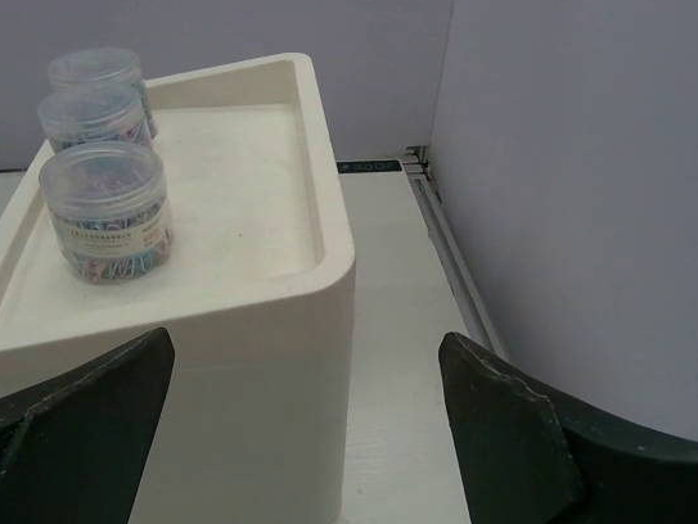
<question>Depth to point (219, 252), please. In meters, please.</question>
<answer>The depth is 0.281 m.</answer>
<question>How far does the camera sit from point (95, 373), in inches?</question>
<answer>Around 4.0 in.</answer>
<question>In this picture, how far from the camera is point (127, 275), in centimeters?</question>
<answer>I'd say 26.1 cm.</answer>
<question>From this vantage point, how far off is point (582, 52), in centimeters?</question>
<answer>The camera is 43.5 cm from point (582, 52).</answer>
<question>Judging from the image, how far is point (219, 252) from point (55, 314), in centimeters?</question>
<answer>It's about 8.9 cm.</answer>
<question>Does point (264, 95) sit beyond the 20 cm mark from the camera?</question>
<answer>yes</answer>
